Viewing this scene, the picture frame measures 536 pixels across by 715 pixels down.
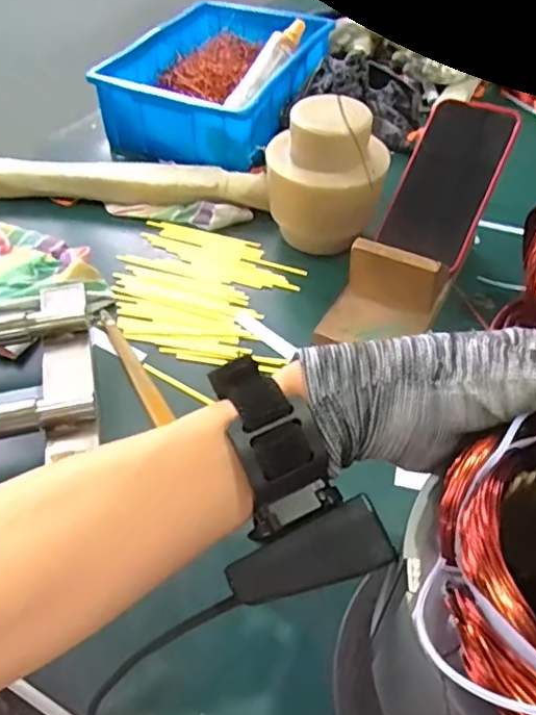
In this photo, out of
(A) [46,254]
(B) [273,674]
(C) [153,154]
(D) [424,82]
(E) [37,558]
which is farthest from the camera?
(D) [424,82]

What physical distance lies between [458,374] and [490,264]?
399mm

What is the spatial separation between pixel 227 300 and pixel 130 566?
0.347m

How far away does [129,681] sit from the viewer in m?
0.343

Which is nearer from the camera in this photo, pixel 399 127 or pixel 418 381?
pixel 418 381

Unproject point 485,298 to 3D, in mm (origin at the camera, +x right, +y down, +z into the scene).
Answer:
(198, -54, 562)

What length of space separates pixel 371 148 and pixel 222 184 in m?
0.160

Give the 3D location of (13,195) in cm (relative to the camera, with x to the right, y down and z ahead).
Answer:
(-27.4, -17.4, 65.6)

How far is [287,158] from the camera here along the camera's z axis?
56.9 centimetres

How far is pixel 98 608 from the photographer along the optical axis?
23.8cm

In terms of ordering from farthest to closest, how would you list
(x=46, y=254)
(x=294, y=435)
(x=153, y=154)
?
1. (x=153, y=154)
2. (x=46, y=254)
3. (x=294, y=435)

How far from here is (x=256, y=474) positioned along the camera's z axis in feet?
0.820

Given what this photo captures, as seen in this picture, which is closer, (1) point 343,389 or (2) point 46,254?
(1) point 343,389

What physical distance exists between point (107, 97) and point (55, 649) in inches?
24.31

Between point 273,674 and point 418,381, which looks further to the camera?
point 273,674

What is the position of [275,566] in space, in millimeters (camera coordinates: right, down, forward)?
(3, 89, 259)

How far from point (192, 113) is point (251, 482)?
1.711ft

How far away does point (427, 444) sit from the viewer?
26.7 centimetres

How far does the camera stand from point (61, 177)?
2.110 ft

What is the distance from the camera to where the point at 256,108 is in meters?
0.672

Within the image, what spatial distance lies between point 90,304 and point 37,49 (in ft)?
4.088

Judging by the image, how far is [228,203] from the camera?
0.641m

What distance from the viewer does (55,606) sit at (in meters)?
0.225
